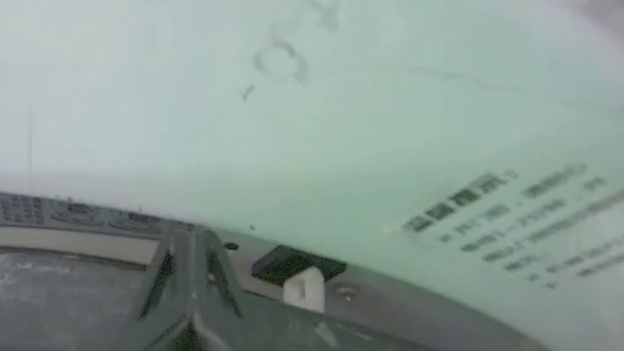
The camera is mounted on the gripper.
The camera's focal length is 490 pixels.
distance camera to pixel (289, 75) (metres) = 0.068
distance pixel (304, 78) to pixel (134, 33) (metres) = 0.023
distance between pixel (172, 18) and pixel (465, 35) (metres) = 0.037
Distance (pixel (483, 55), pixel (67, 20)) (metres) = 0.055
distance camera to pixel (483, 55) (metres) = 0.072
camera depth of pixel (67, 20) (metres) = 0.061
